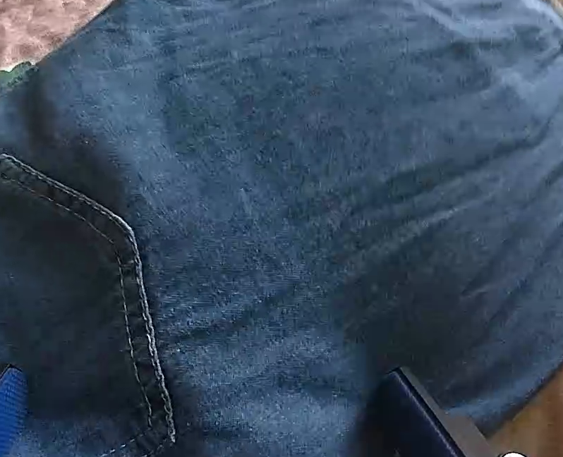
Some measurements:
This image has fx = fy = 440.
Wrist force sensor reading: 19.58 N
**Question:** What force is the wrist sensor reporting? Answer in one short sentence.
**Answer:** The wrist sensor reports a force of 19.58 N.

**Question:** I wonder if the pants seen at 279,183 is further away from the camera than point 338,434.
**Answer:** Yes.

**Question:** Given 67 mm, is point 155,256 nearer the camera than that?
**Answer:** No.

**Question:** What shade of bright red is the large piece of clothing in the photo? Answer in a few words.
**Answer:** It's dark blue, not red.

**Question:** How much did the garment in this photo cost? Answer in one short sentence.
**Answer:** I can't tell its price from a photo.

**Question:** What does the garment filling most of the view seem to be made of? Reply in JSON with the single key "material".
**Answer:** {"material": "denim"}

